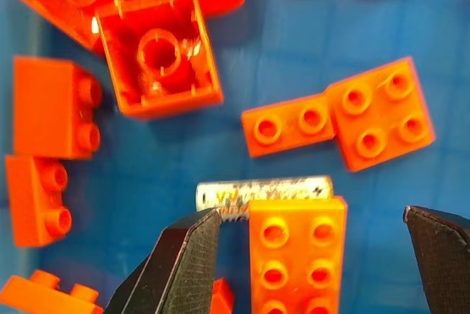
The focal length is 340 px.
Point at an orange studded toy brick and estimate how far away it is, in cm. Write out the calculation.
Position in the image: (297, 235)
Endpoints: (251, 278), (340, 278)
Apparent span = 340 - 251 = 89 px
True span ≈ 3.0 cm
Depth = focal length * true span / apparent span = 340 * 3.0 / 89 = 11.5 cm
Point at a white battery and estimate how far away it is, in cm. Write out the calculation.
Position in the image: (227, 195)
Endpoints: (196, 203), (332, 194)
Apparent span = sqrt((332 - 196)^2 + (203 - 194)^2) = 136 px
True span ≈ 4.8 cm
Depth = focal length * true span / apparent span = 340 * 4.8 / 136 = 12.0 cm
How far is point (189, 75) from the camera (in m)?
0.11
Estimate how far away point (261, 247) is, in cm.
10.9
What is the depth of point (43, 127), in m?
0.10
